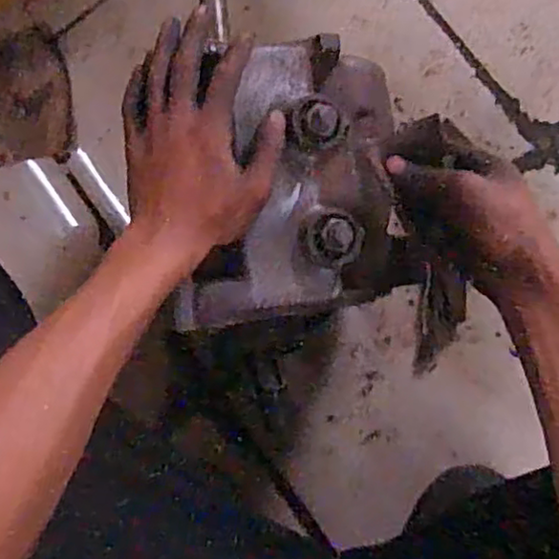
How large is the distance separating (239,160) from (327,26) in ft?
0.933

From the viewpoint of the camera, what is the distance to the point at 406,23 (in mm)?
638

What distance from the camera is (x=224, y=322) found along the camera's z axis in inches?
18.00

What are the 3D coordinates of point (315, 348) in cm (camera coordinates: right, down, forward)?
(3.5, 6.1, 65.7)

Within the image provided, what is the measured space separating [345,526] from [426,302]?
8.84 inches

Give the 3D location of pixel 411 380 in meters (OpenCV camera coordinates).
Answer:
(0.129, 0.093, 0.675)

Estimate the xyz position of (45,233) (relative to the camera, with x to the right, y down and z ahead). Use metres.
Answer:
(-0.249, -0.052, 0.692)

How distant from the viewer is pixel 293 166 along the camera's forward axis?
456mm

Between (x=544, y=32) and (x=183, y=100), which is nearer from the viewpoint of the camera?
(x=183, y=100)

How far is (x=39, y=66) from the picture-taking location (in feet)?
2.204

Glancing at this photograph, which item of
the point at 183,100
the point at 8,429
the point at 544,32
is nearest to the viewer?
the point at 8,429

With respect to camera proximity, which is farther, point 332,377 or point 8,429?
point 332,377

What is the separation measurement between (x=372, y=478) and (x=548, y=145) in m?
0.366

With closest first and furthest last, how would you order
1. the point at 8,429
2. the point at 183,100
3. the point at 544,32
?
the point at 8,429
the point at 183,100
the point at 544,32

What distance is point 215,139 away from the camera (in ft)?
1.402

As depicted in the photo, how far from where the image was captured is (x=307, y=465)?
66.6 centimetres

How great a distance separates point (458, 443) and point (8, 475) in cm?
47.9

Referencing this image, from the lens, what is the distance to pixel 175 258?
40.9 cm

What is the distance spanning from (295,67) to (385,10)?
0.757 feet

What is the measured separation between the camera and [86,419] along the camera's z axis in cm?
34.8

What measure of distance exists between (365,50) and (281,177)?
26.3cm

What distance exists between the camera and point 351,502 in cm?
67.8

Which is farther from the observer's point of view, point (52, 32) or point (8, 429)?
point (52, 32)
